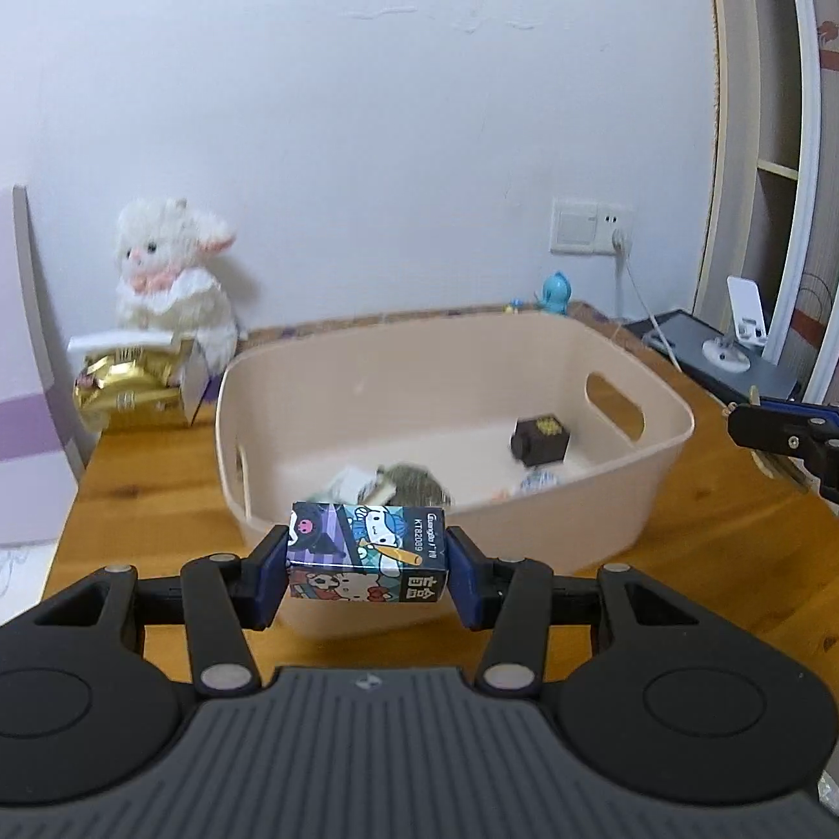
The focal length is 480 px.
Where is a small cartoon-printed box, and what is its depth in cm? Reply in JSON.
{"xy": [366, 553], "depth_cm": 13.5}
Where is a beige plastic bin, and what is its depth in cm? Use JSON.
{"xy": [657, 477], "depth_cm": 25.3}
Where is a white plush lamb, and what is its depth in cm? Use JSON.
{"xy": [173, 284], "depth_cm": 50.7}
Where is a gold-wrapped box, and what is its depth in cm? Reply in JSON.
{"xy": [135, 386], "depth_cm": 46.3}
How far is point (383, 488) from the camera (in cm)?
34.2
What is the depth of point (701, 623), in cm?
6.3
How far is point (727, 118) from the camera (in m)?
0.58
